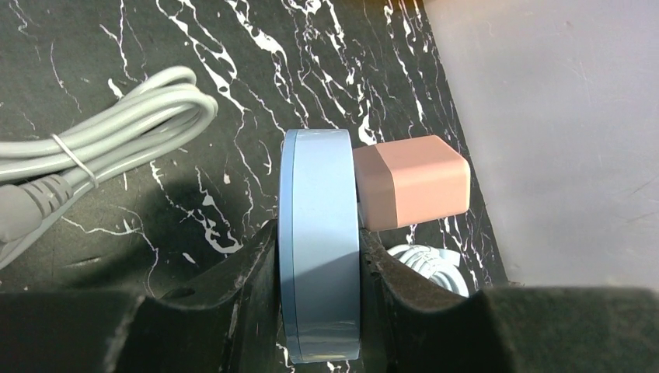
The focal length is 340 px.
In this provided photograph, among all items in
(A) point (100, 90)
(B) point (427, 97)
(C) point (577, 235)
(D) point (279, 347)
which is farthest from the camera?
(C) point (577, 235)

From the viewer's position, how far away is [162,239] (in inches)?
8.07

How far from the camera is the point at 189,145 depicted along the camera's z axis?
223 millimetres

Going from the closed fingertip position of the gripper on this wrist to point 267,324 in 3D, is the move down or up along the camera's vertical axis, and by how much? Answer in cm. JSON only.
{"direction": "down", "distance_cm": 2.7}

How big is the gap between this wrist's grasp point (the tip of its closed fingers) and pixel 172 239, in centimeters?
11.0

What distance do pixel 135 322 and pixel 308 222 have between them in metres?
0.076

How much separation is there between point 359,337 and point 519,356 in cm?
9.2

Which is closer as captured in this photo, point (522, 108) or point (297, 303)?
point (297, 303)

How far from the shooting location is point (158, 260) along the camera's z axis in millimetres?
202

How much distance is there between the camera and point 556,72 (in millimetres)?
468

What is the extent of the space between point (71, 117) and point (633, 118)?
611 millimetres

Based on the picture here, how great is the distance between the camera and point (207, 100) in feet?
0.599

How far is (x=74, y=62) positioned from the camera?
18.2cm

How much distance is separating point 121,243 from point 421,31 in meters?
0.457

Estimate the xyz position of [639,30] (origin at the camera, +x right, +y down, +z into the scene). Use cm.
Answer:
(38.3, -19.3, 40.4)

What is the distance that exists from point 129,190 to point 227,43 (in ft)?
0.427

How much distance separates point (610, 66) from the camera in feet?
1.418

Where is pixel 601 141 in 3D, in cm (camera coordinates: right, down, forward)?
(39.6, -7.0, 47.3)

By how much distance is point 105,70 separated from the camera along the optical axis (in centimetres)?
19.2

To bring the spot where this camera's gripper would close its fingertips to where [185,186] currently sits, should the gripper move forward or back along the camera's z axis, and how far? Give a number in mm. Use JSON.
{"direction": "forward", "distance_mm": 69}

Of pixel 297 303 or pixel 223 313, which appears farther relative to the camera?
pixel 297 303

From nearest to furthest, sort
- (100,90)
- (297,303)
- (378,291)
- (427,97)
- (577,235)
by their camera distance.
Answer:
1. (378,291)
2. (297,303)
3. (100,90)
4. (427,97)
5. (577,235)

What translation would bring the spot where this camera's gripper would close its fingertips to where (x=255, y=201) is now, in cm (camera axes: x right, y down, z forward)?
(-4.9, -0.9, 10.4)

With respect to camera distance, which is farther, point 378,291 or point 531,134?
point 531,134

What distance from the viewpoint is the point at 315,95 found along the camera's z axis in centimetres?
31.1

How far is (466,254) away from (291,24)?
1.312ft

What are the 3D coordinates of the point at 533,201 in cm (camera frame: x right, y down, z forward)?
(35.6, 2.0, 56.5)
